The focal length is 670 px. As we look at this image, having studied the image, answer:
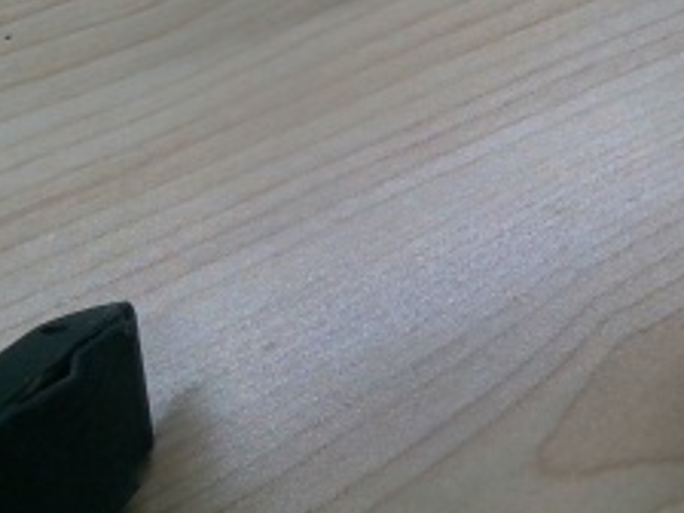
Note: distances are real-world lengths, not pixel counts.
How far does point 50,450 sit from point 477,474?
2.18 inches

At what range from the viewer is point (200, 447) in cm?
9.8

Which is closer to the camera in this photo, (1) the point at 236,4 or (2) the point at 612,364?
(2) the point at 612,364

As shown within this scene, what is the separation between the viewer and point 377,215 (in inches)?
4.53

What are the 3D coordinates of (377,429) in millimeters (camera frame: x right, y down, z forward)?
(5, 26, 97)

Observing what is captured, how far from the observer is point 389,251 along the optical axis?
0.365 ft

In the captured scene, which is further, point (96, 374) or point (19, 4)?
point (19, 4)

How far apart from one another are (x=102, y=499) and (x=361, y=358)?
0.04m

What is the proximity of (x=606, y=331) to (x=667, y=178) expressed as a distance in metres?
0.03

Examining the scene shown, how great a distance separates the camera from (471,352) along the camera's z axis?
0.10 meters

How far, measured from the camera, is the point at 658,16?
13.4 cm

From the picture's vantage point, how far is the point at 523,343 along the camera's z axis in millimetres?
101

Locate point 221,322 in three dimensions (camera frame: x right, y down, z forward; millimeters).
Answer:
(-19, 11, 107)

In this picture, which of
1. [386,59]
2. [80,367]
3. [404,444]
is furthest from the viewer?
[386,59]

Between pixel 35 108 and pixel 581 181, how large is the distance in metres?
0.10

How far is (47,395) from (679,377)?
0.09 metres

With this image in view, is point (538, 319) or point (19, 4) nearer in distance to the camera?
point (538, 319)

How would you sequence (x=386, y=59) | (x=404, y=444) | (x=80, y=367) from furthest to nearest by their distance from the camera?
(x=386, y=59), (x=404, y=444), (x=80, y=367)

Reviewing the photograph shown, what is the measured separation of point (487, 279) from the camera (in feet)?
0.35

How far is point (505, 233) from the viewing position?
0.11 metres

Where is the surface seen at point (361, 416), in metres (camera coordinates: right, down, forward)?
(0.003, 0.024, 0.098)

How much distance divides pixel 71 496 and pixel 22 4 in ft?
0.38

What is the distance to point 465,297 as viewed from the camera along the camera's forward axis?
106mm
